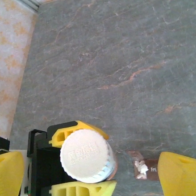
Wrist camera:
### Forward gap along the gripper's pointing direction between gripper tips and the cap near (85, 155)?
1.5 in

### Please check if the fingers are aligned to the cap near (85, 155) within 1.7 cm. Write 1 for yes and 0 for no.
0

